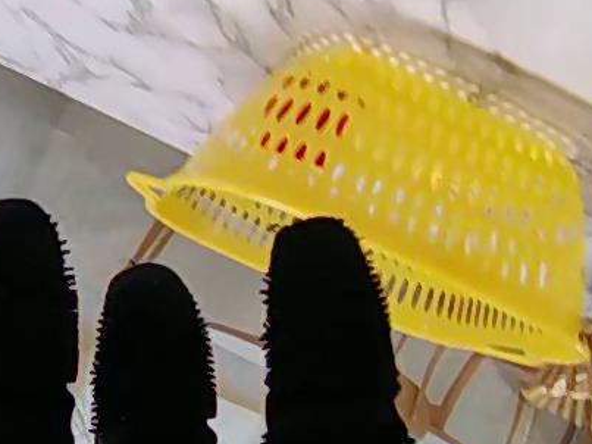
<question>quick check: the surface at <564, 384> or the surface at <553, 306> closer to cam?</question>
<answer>I'd say the surface at <553, 306>.</answer>
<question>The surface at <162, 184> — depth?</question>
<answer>The depth is 0.292 m.</answer>
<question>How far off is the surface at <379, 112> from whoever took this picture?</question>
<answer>It's 0.271 m away.</answer>
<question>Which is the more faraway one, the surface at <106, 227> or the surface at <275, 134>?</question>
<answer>The surface at <106, 227> is further.</answer>
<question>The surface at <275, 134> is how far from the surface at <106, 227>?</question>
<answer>Estimated: 0.526 m.</answer>
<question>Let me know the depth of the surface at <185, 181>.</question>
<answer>It's 0.273 m away.</answer>
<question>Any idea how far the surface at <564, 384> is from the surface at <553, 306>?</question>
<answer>Somewhere around 0.140 m.</answer>
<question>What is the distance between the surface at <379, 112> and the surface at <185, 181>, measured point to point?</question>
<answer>About 0.068 m.</answer>
